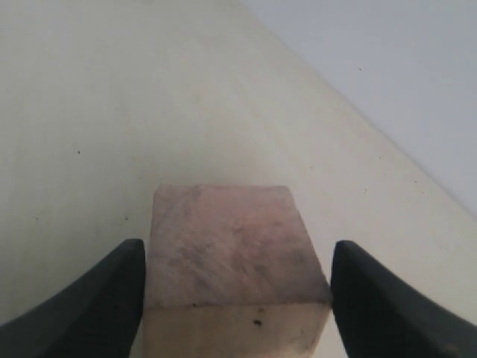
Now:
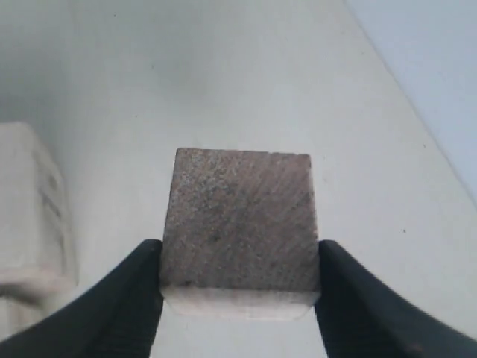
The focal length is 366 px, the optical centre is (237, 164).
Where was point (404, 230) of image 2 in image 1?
out of view
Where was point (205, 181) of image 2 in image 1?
moved
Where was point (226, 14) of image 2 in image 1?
[227, 149]
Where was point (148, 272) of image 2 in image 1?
on the gripper
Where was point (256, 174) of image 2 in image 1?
moved
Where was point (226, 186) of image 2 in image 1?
moved
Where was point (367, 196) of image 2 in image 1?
out of view
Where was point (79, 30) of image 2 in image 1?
[22, 180]
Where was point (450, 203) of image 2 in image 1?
out of view
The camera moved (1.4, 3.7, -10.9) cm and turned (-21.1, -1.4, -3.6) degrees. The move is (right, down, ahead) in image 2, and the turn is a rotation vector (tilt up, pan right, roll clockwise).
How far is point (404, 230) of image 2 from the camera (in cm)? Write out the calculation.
Match in image 1: out of view, so can't triangulate
Depth by eye ≈ 29.4 cm
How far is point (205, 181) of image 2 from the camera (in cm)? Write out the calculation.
Match in image 1: it moved, so can't triangulate
Depth by eye ≈ 11.7 cm
